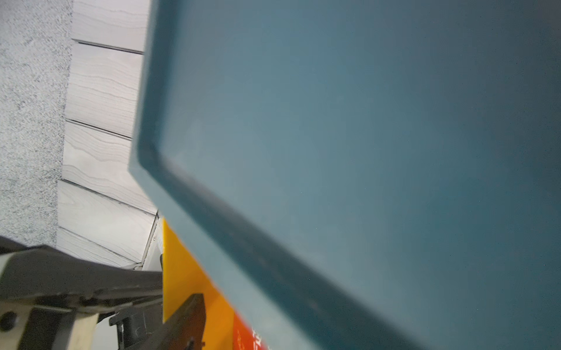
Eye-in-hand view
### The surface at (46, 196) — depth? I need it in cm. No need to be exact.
It's about 41 centimeters away.

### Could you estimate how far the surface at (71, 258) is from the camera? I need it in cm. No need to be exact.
Depth: 8 centimeters.

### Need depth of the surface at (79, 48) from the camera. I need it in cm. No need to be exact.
Its depth is about 33 centimeters.

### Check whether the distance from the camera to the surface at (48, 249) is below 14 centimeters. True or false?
true

